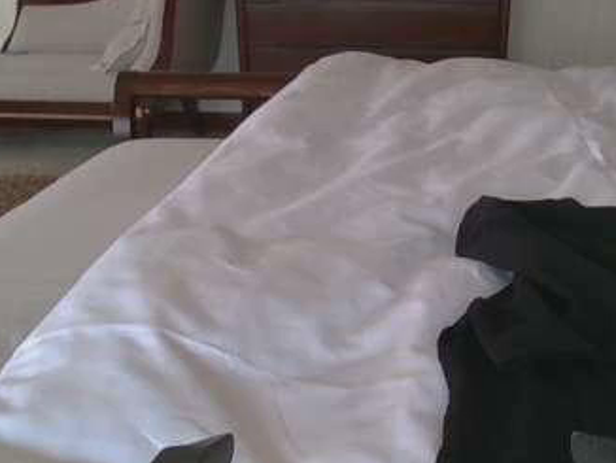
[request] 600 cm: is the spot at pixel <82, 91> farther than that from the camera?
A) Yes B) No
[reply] B) No
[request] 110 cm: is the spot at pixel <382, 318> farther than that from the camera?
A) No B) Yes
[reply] A) No
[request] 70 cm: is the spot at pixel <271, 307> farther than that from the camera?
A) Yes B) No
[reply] B) No
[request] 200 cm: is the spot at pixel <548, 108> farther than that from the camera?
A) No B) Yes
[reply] A) No
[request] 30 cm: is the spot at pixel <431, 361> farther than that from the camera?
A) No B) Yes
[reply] B) Yes
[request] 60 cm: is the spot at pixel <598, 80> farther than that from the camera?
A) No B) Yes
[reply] B) Yes
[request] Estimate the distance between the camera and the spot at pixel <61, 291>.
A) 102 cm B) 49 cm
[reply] A) 102 cm
